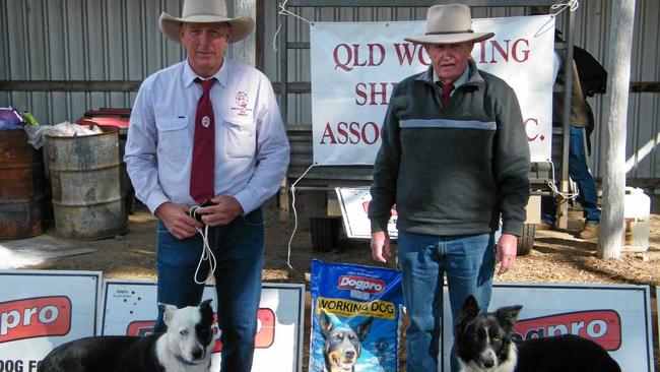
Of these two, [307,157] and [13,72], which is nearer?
[307,157]

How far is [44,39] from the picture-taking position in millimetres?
10070

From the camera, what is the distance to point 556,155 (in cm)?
560

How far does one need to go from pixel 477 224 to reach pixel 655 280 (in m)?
3.61

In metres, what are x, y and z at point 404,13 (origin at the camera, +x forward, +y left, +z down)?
(9.76, -0.97, -2.24)

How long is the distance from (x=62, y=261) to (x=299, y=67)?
432 cm

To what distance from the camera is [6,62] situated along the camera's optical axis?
10086 millimetres

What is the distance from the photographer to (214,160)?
3.12 metres

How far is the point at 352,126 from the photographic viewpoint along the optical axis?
17.9ft

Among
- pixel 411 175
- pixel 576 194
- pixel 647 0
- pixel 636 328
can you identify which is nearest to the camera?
pixel 411 175

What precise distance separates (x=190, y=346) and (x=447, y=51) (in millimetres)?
1616

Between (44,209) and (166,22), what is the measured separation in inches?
215

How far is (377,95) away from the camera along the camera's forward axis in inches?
212

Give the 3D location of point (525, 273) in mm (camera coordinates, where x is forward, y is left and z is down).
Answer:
(6406, -1668, 749)

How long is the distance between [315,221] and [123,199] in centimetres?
243

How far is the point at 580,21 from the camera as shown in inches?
384

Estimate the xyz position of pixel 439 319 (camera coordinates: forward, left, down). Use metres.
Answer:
(3.39, -0.49, 0.60)

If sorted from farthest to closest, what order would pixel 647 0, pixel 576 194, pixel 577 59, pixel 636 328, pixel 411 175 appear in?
pixel 647 0
pixel 577 59
pixel 576 194
pixel 636 328
pixel 411 175

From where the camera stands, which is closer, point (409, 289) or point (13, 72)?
point (409, 289)

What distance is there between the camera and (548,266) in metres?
6.62

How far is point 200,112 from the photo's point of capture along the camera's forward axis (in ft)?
10.2

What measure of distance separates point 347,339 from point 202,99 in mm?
1655

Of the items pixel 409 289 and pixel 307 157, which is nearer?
pixel 409 289
